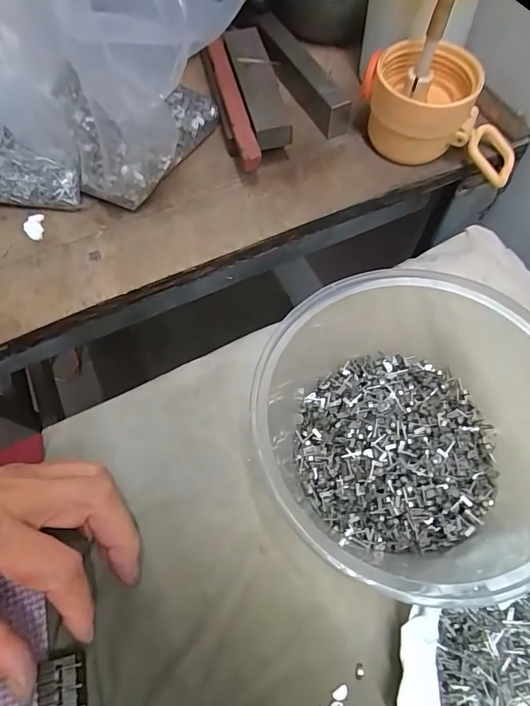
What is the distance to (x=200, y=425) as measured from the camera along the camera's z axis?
26.0 cm

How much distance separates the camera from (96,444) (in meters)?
0.260

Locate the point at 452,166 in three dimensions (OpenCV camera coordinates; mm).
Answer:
(125, -124, 303)

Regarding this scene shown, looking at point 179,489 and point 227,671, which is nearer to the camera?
point 227,671

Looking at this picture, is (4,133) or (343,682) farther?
(4,133)

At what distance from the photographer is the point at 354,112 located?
31.2 centimetres

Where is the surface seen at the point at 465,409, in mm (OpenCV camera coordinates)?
(106, 30, 241)

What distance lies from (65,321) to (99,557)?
133 millimetres

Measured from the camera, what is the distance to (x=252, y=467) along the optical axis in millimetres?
245

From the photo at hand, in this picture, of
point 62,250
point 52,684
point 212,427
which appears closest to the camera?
point 52,684

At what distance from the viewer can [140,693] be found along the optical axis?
20.1 cm

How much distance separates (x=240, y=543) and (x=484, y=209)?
31.3 centimetres

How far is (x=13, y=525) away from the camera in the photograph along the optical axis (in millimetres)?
192

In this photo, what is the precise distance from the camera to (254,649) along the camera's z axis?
0.689 ft

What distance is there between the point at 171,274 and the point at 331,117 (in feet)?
0.506

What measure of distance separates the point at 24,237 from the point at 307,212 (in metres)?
0.182

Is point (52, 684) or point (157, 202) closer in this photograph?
point (52, 684)

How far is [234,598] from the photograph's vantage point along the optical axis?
220 millimetres

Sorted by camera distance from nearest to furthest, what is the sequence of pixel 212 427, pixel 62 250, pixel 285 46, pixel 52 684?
pixel 52 684
pixel 212 427
pixel 62 250
pixel 285 46

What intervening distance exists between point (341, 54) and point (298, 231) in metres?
0.172

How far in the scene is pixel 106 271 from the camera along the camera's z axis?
0.279m

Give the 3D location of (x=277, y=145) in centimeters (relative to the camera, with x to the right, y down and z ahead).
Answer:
(0.8, -13.6, 29.7)

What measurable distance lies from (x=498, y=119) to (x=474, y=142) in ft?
0.145
